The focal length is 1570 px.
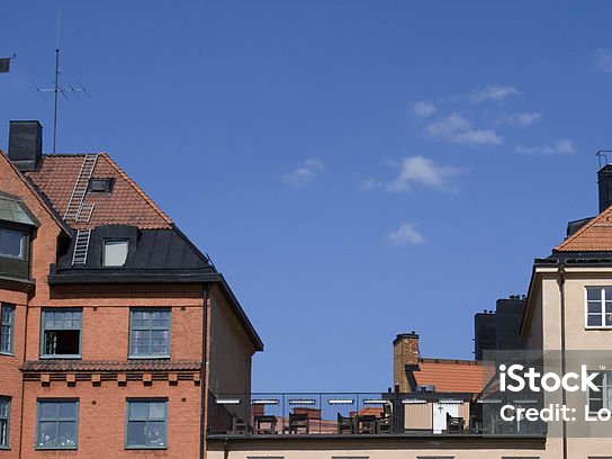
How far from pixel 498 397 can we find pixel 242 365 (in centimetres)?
1217

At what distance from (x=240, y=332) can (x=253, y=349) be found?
5.36m

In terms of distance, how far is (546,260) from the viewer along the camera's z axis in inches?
2080

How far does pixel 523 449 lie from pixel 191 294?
12.2 metres

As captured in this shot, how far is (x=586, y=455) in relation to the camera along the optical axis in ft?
168

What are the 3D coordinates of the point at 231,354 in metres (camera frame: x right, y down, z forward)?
(-2.78, 4.67, 58.61)

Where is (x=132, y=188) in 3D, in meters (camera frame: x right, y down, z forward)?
(-6.30, -1.49, 57.50)

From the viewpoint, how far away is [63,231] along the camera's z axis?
54154mm

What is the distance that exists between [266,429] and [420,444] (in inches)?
209

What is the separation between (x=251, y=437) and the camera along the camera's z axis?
2042 inches

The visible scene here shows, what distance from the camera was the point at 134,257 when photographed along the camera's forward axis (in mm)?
53998

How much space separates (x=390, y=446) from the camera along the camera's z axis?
51.9 metres

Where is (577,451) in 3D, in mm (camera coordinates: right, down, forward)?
(8911, 7288, 51144)

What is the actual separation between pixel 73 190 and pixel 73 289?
18.6 feet

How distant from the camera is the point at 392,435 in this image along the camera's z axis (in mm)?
51843

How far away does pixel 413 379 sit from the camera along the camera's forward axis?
7853cm

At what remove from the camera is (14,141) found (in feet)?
196

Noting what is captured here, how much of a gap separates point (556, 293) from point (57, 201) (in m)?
18.3
